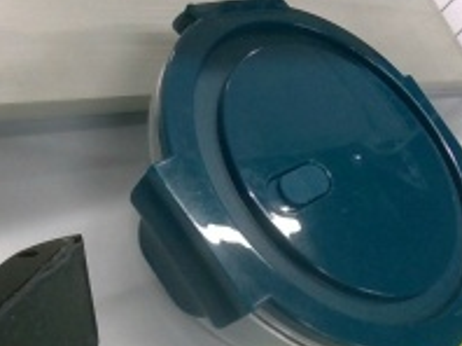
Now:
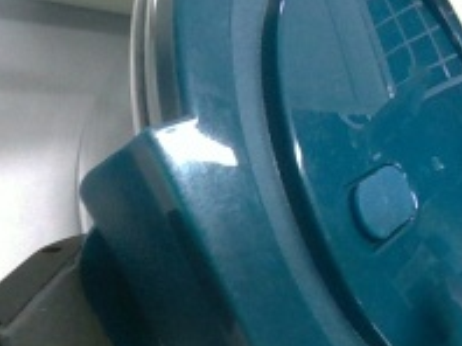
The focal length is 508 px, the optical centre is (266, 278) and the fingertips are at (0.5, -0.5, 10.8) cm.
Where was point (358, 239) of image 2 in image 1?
[282, 205]
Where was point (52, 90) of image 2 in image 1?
[127, 162]
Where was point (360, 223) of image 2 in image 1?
[284, 196]
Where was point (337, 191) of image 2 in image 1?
[265, 181]
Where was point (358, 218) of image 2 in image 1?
[282, 194]
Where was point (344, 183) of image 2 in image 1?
[270, 176]
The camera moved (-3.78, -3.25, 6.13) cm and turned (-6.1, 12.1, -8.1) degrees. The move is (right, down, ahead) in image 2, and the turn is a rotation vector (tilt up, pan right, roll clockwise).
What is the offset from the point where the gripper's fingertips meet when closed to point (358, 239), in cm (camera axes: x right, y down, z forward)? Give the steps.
Match in image 1: (282, 205)
Lens distortion: small
With the camera's turn undone = (282, 205) rotated by (6.1, -12.1, 8.1) degrees = (188, 143)
Shift in x = 188 - 358 = -170 px
Pixels from centre = 188 - 266 = -78 px
Depth = (focal length * move right - pixels from centre * move ahead) / shift = (508 * (-3.78) - (-78) * 6.13) / (-170) = (-1920.24 - (-478.14)) / (-170) = -1442.1 / (-170) = 8.5 cm
Right of the camera = (x - centre x) * depth / focal length = (358 - 266) * 8.5 / 508 = 1.5 cm
Down from the camera = (y - centre y) * depth / focal length = (239 - 278) * 8.5 / 508 = -0.7 cm
From the fingertips = (right, down, depth) - fingertips = (1.5, -0.7, 8.5) - (0.5, -0.5, 10.8) = (1.0, -0.2, -2.3) cm
Between the fingers? yes
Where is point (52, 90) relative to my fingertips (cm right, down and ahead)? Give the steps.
Match in image 1: (127, 162)
Lens distortion: small
With the camera's turn undone = (127, 162) rotated by (6.1, -12.1, 8.1) degrees = (20, 62)
Shift in x = 20 - 52 = -32 px
Pixels from centre = 20 - 266 = -246 px
Depth = (focal length * move right - pixels from centre * move ahead) / shift = (508 * (-3.78) - (-246) * 6.13) / (-32) = (-1920.24 - (-1507.98)) / (-32) = -412.26 / (-32) = 12.9 cm
Right of the camera = (x - centre x) * depth / focal length = (52 - 266) * 12.9 / 508 = -5.4 cm
Down from the camera = (y - centre y) * depth / focal length = (90 - 278) * 12.9 / 508 = -4.8 cm
From the fingertips = (right, down, depth) - fingertips = (-5.4, -4.8, 12.9) - (0.5, -0.5, 10.8) = (-5.9, -4.3, 2.1) cm
Between the fingers? no
